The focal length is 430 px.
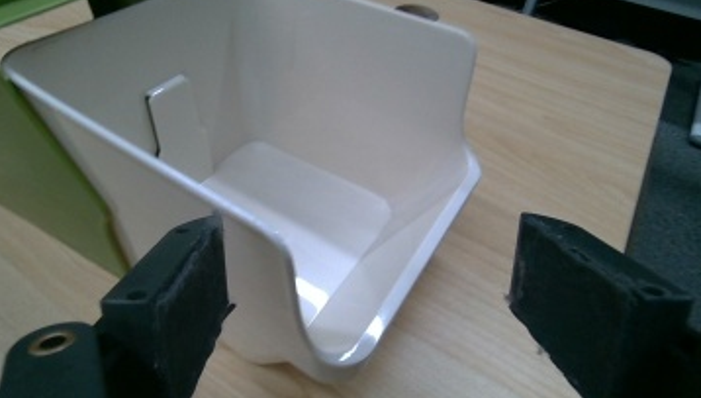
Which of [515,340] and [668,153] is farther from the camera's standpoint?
[668,153]

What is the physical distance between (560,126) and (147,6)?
0.31 meters

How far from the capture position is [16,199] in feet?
0.73

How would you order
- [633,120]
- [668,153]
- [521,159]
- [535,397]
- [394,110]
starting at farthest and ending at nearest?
[668,153] > [633,120] > [521,159] > [394,110] > [535,397]

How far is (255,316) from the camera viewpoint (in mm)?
155

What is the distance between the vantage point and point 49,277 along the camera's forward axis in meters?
0.21

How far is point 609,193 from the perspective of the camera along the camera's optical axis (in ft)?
1.00

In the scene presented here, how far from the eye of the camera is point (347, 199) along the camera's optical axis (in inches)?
10.85

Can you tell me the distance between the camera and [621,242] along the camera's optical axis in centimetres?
27.3

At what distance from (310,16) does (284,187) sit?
10.4 centimetres

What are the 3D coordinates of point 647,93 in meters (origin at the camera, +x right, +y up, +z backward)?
(0.273, 0.098, -0.405)

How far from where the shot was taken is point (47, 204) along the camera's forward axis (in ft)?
0.67

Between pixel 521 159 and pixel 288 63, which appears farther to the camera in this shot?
pixel 521 159

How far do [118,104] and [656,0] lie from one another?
1868 mm

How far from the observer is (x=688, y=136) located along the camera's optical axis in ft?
4.88

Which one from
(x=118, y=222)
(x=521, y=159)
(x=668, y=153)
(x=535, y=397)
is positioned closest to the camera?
(x=118, y=222)

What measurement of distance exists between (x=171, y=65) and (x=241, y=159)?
8.3cm

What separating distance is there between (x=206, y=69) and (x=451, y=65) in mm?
137

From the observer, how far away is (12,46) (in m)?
0.36

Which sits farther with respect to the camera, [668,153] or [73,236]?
[668,153]

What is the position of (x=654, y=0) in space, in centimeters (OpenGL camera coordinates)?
(104.6, 68.1, -152.0)

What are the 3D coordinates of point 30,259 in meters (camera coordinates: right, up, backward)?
(-0.174, -0.033, -0.221)

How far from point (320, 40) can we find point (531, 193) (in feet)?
0.57
